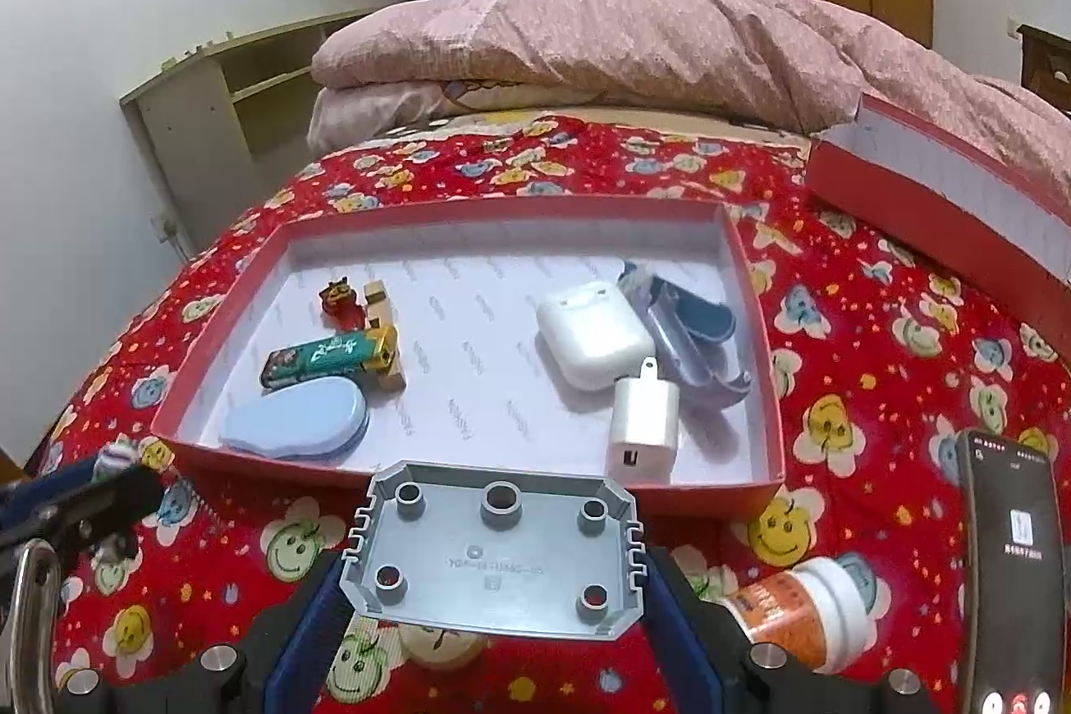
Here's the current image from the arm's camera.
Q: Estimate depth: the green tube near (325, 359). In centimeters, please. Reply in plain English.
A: The distance between the lens and the green tube near (325, 359) is 23.4 centimeters.
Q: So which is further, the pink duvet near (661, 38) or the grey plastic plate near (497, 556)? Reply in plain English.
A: Between the pink duvet near (661, 38) and the grey plastic plate near (497, 556), the more distant from the lens is the pink duvet.
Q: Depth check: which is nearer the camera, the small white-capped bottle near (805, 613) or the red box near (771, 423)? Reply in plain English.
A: Of the two, the small white-capped bottle near (805, 613) and the red box near (771, 423), the one nearest the camera is the small white-capped bottle.
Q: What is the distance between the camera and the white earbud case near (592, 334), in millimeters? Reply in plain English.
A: The white earbud case near (592, 334) has a depth from the camera of 211 millimeters.
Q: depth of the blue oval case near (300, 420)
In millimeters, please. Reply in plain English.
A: The depth of the blue oval case near (300, 420) is 222 millimeters.
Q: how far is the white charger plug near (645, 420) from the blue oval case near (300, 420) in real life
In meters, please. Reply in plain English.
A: The Euclidean distance from the blue oval case near (300, 420) to the white charger plug near (645, 420) measures 0.151 meters.
